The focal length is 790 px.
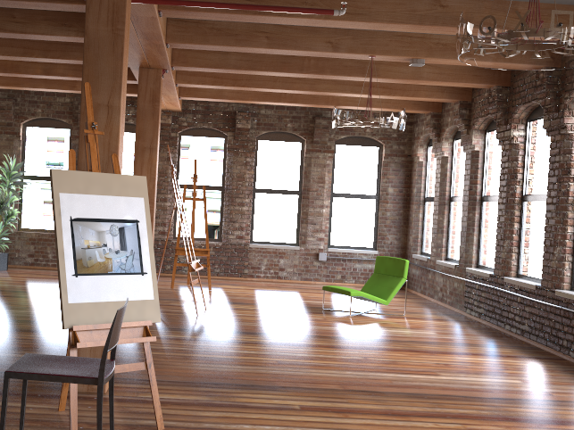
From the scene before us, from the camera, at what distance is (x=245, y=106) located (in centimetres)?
1484

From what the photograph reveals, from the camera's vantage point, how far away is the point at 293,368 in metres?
6.97

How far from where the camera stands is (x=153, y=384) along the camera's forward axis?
4831 millimetres

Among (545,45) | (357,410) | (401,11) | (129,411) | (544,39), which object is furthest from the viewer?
(401,11)

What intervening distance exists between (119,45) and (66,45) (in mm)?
4628

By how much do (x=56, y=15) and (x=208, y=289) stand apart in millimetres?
5756

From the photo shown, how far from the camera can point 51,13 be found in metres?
8.35

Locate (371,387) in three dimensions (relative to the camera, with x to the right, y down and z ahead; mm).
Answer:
(679, 1393, 6453)

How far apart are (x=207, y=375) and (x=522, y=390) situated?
104 inches

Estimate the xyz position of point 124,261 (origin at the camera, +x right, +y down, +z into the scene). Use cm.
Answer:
(-101, 29, 484)

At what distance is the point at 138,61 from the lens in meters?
9.46

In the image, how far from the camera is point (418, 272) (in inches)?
564

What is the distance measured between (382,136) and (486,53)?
10.3 metres

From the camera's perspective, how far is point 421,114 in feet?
47.7

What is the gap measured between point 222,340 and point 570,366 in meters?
3.47

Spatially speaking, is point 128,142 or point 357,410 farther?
point 128,142

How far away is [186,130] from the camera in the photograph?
14917 millimetres

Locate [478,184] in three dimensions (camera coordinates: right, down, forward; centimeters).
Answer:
(276, -45, 1177)

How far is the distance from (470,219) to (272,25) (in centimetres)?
480

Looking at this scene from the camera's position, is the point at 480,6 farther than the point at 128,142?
No

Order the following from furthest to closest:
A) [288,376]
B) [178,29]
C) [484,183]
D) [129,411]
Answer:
[484,183], [178,29], [288,376], [129,411]

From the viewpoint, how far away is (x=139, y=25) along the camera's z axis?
7517mm

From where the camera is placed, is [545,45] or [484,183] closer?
[545,45]
